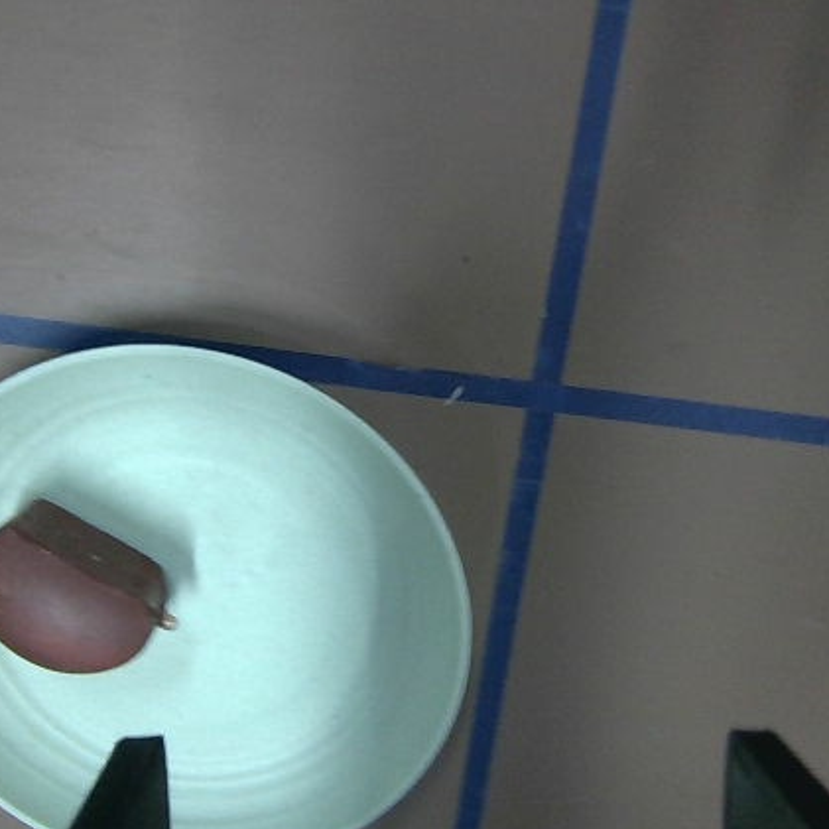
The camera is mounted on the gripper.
### In 3D, how far are the fingertips from the plate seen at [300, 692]? Tell me briefly.
0.189 m.

